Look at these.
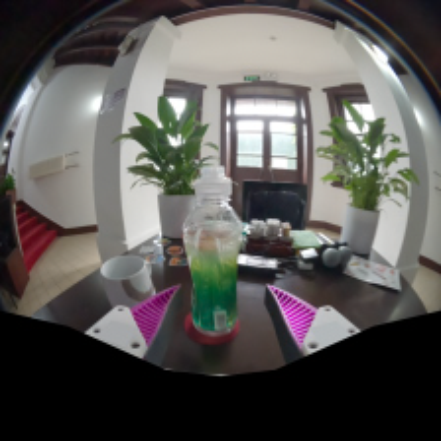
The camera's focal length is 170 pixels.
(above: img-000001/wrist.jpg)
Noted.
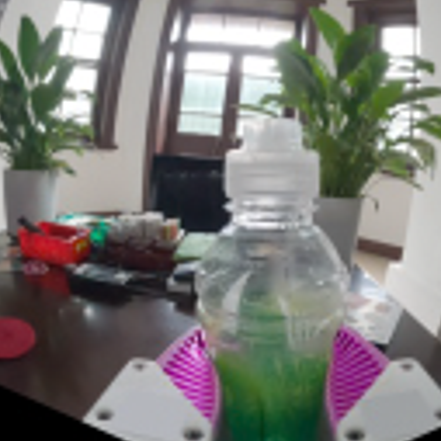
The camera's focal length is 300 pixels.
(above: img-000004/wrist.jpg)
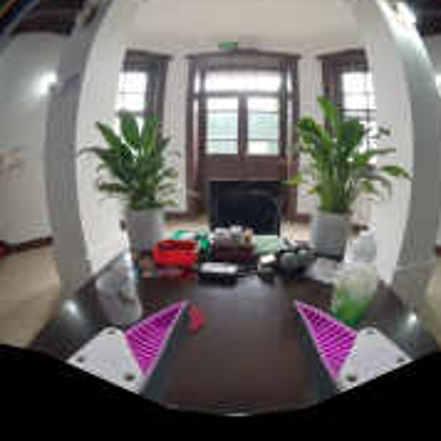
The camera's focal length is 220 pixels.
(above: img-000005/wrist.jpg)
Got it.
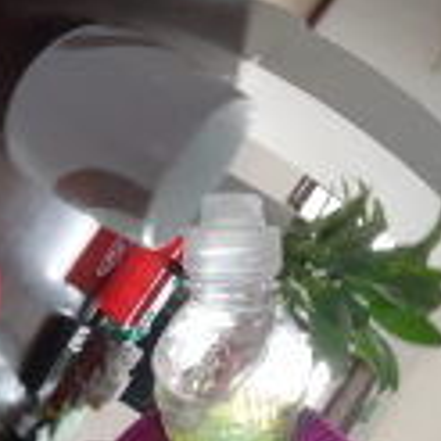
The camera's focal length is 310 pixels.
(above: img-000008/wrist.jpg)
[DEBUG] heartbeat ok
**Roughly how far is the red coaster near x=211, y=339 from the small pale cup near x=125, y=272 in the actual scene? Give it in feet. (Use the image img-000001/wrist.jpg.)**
about 0.6 ft

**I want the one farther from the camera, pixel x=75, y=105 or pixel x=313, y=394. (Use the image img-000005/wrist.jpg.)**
pixel x=75, y=105

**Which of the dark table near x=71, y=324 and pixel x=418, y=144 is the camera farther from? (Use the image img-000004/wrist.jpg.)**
pixel x=418, y=144

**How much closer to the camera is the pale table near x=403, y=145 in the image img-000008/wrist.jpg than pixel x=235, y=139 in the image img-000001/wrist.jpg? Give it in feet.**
7.7 ft

